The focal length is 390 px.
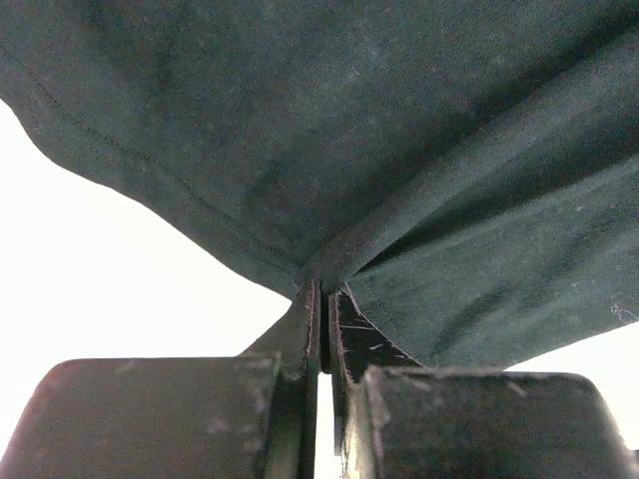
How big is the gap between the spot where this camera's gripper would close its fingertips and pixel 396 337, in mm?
55

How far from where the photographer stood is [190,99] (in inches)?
5.49

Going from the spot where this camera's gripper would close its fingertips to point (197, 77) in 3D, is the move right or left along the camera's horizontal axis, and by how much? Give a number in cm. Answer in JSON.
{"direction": "left", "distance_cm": 4.5}

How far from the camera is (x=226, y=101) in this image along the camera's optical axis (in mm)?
138

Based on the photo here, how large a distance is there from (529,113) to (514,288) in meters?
0.075

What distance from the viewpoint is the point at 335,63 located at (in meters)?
0.124

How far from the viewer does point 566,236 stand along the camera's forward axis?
0.488 feet

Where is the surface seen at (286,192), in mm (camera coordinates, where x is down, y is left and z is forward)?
(-19, 15, 154)

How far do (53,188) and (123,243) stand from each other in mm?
37

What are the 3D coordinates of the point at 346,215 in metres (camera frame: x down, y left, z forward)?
(-0.010, -0.009, 0.156)

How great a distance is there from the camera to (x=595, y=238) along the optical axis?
0.477 feet

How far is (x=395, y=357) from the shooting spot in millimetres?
79

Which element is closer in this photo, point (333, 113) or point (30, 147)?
point (333, 113)

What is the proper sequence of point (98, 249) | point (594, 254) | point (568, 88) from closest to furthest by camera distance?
point (568, 88) < point (594, 254) < point (98, 249)

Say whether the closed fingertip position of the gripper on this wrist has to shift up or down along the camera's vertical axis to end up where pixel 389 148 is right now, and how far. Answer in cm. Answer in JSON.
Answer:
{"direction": "up", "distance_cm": 5.2}

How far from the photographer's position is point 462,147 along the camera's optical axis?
0.436 ft

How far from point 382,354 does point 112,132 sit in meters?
0.132

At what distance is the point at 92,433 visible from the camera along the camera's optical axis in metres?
0.031

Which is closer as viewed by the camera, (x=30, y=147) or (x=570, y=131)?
(x=570, y=131)

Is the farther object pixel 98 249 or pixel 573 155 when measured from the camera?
pixel 98 249

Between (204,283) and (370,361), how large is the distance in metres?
0.134

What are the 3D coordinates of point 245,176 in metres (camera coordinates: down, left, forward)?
(-0.025, 0.031, 0.153)

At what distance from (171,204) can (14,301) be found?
0.144 metres

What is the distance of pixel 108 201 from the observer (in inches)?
6.69

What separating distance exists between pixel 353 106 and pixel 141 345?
7.50 inches

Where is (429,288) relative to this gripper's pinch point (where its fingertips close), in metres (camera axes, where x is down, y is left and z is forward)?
(0.002, -0.045, 0.021)

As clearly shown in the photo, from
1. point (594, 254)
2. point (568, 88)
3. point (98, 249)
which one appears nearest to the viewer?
point (568, 88)
